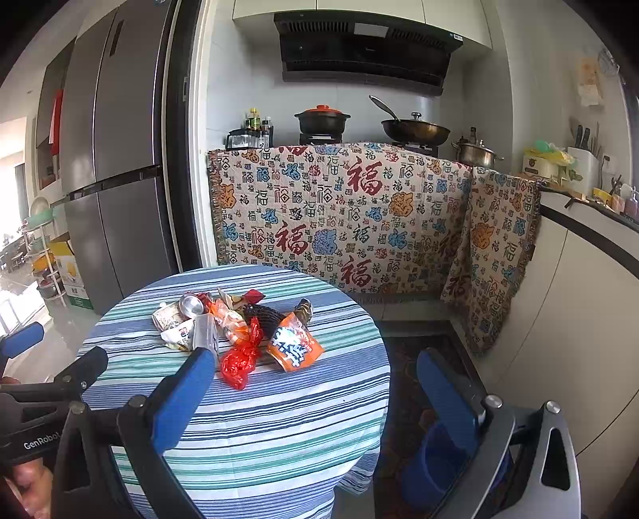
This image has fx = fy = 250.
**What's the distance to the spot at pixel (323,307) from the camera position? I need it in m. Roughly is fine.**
0.56

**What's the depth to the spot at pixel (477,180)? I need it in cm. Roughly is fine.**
69

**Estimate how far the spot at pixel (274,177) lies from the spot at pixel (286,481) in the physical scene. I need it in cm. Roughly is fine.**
79

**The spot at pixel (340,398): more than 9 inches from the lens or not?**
Yes

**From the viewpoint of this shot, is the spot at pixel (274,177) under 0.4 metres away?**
No

